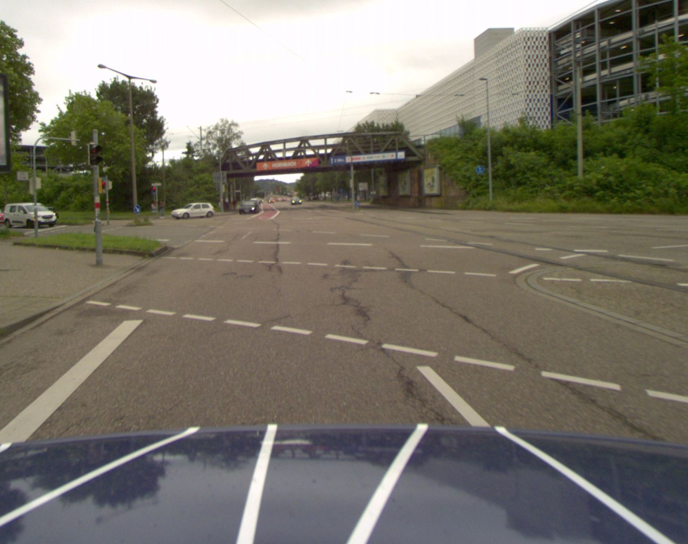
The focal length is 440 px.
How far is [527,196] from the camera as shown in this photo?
3373cm

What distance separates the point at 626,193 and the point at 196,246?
88.2ft

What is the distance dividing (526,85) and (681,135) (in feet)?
162

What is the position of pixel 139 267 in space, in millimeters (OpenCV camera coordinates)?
(-5556, -94, 11337)

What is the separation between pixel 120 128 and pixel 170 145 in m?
11.1

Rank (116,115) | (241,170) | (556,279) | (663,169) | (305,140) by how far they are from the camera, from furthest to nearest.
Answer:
(241,170) > (305,140) > (116,115) > (663,169) > (556,279)

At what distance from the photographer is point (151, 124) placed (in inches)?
2017

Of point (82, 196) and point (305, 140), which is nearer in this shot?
point (305, 140)

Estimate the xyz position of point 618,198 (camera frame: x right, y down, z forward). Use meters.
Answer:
(16.38, -4.74, 29.97)

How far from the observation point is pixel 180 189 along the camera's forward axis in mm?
53361

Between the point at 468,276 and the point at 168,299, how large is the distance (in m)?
5.79

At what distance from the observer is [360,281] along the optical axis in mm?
8952

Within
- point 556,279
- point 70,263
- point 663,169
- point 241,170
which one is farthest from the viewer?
point 241,170

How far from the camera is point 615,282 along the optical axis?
878 centimetres

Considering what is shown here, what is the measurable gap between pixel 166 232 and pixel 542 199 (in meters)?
25.0

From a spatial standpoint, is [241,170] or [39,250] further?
[241,170]

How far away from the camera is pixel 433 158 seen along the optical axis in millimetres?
44061

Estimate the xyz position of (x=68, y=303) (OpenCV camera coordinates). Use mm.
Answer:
(-4862, 586, 7272)

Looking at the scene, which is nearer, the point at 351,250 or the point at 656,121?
the point at 351,250

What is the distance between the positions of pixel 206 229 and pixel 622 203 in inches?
997

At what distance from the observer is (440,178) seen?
42401mm

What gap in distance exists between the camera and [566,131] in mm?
36176

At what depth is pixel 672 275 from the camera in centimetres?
942
